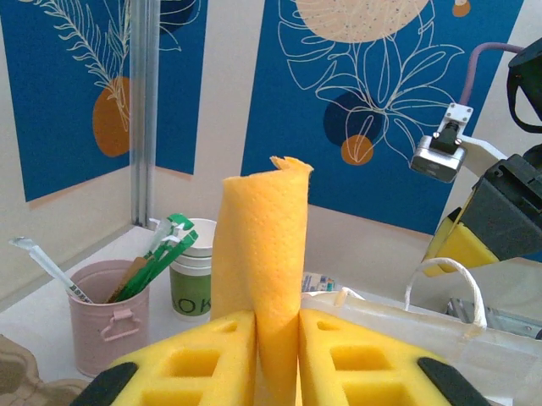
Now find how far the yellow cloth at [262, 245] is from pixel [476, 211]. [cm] 20.4 centimeters
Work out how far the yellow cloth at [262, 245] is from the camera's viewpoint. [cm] 8.5 centimeters
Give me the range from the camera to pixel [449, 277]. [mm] 686 millimeters
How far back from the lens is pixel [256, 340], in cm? 8.6 centimeters
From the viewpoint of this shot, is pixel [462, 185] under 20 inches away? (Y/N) N
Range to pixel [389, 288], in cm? 72.5 centimeters
